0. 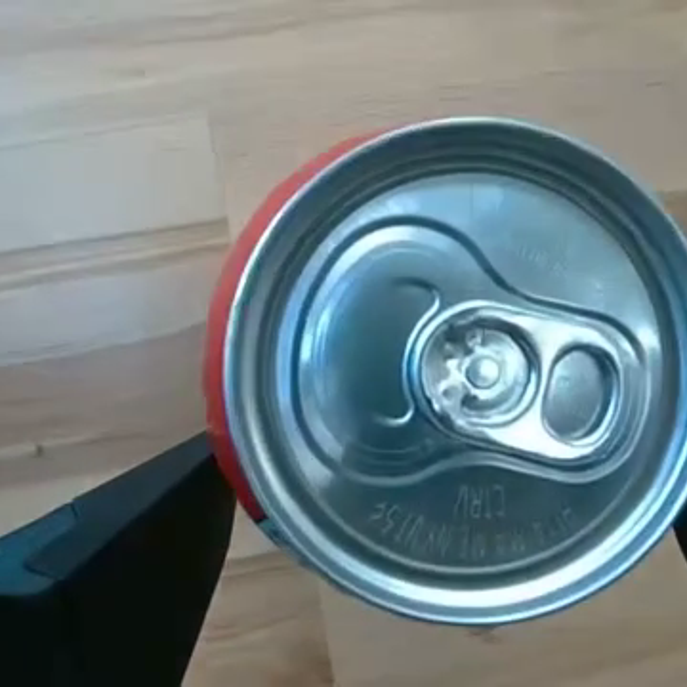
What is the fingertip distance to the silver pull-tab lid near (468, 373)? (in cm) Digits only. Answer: 3.1
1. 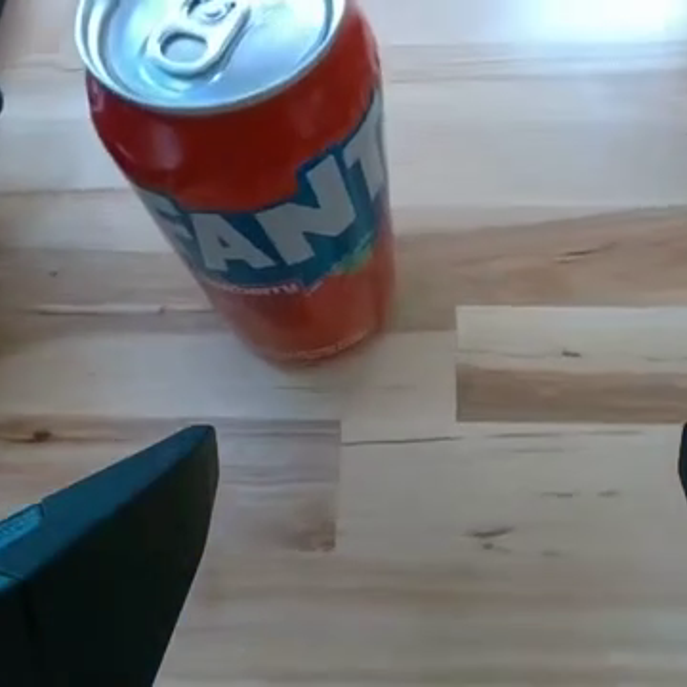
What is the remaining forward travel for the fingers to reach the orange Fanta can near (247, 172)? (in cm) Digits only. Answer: 3.4
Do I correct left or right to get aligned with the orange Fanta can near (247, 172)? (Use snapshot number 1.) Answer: left
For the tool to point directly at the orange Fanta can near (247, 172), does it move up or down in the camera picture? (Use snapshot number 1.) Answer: up
